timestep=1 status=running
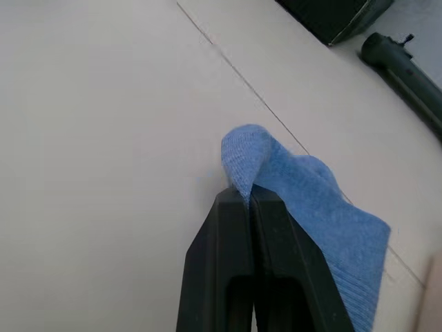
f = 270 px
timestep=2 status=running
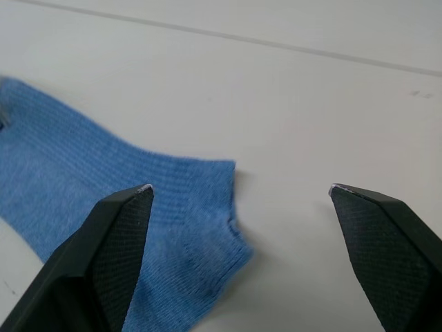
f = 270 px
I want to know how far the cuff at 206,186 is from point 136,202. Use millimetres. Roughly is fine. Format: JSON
{"result_mm": 62}
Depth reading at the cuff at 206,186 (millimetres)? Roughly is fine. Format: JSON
{"result_mm": 143}
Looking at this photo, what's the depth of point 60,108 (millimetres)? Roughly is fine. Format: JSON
{"result_mm": 186}
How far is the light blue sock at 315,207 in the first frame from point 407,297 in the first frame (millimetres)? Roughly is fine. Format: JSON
{"result_mm": 143}
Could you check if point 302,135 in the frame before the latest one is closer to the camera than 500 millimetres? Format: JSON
{"result": true}
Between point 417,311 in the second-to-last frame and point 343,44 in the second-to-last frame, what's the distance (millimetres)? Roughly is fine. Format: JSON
{"result_mm": 409}
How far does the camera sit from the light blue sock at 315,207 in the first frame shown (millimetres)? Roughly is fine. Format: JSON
{"result_mm": 127}
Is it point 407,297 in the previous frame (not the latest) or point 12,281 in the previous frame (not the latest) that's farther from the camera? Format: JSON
{"result": "point 407,297 in the previous frame (not the latest)"}
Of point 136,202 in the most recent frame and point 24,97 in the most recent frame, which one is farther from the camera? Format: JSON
{"result": "point 24,97 in the most recent frame"}
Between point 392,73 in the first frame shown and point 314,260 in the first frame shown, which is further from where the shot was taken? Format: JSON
{"result": "point 392,73 in the first frame shown"}
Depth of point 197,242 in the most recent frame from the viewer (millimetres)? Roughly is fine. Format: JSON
{"result_mm": 126}
